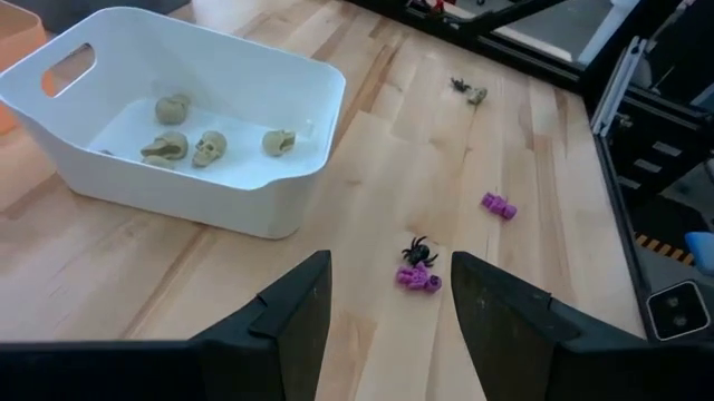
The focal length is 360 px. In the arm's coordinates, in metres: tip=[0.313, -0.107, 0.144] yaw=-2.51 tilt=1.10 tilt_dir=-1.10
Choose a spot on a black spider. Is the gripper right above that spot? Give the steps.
Black spider: at (418, 253)
Where the gripper would land: (302, 392)
Error right in the picture ≈ 0.082 m
Error up in the picture ≈ 0.109 m
Picture right, in the arm's axes = (cos(yaw), sin(yaw)) = (cos(-2.51), sin(-2.51)) = (-0.807, -0.590)
Picture up, in the arm's axes = (-sin(yaw), cos(yaw)) = (0.590, -0.807)
Move = error right × picture right + error up × picture up = 0.082 × (-0.807, -0.590) + 0.109 × (0.590, -0.807) = (-0.002, -0.136) m
Goal = tip + move = (0.313, -0.107) + (-0.002, -0.136) = (0.311, -0.243) m
Length of the move = √((-0.002)² + (-0.136)²) = 0.136 m
Lined up (within 0.02 m)? 0.136 ≥ 0.02, so no
